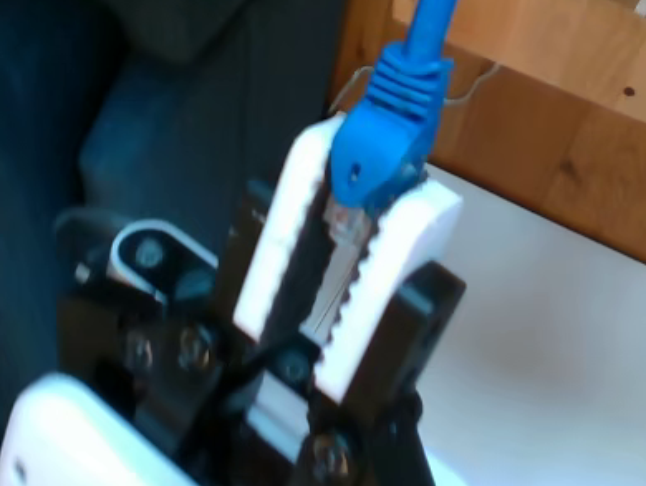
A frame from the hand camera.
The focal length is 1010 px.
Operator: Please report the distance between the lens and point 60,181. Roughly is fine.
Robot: 1.1 meters.
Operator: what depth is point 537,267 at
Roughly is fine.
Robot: 2.1 meters.
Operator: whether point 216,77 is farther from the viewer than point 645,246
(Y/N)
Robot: N.
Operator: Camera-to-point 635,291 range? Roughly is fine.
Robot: 2.0 meters.
